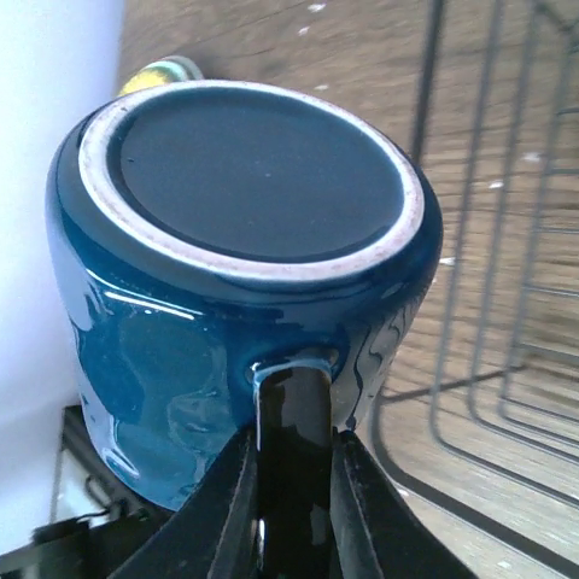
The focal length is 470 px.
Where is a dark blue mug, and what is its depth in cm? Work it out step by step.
Position in the image: (244, 235)
Opposite edges: (70, 317), (440, 241)
Size in the image = sqrt((440 - 70)^2 + (317 - 241)^2) = 378 px
Real size: about 7.5 cm
Depth = focal length * real size / size in the image = 470 * 7.5 / 378 = 9.3 cm
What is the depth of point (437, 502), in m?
0.296
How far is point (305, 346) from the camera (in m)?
0.081
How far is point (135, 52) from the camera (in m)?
0.618
